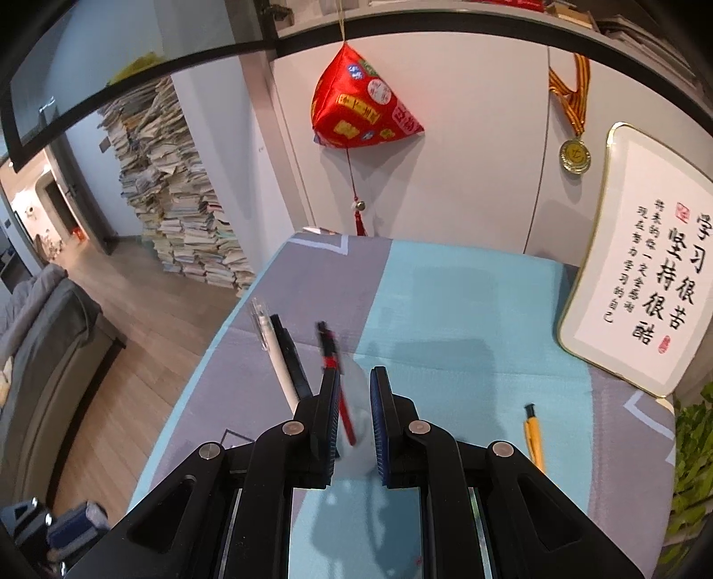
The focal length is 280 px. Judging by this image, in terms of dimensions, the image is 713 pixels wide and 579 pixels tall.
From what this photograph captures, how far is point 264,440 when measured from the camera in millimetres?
71

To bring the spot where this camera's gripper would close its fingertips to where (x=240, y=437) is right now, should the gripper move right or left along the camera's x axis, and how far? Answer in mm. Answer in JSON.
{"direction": "left", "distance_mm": 111}

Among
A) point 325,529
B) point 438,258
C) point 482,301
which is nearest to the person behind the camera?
point 325,529

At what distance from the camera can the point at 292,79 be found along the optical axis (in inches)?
15.75

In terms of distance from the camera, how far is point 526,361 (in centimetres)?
22.9

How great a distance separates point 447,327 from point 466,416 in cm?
9.7

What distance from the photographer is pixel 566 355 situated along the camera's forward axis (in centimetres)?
22.1

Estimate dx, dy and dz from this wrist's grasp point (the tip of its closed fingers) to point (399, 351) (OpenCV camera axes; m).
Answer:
(0.044, 0.010, 0.136)

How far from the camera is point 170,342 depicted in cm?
104.8

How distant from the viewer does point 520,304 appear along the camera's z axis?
0.273 metres

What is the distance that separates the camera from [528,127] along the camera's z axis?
328mm

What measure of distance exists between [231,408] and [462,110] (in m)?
0.552

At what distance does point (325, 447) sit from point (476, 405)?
0.623ft

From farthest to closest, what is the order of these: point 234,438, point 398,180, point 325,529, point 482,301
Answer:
point 398,180 → point 482,301 → point 234,438 → point 325,529

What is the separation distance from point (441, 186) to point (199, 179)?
2.388ft

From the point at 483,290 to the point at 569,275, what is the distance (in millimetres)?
139

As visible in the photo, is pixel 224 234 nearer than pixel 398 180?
No

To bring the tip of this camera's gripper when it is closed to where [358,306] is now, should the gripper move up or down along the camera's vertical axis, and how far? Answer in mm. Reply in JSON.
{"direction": "up", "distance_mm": 34}

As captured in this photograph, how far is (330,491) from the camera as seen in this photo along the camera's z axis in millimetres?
187

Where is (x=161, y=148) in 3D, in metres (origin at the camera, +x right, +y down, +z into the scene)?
(-0.675, -0.545, 0.665)

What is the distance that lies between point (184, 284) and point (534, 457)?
1590mm

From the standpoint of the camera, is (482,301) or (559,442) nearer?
(559,442)

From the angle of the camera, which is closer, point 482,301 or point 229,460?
point 229,460

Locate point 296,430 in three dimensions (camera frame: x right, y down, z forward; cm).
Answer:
(-1.8, 3.8, 7.6)

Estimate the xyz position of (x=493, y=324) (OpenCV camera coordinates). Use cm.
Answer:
(14.7, 2.2, 26.5)

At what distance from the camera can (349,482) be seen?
191 mm

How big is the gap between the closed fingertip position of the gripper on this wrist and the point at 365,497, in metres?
0.129
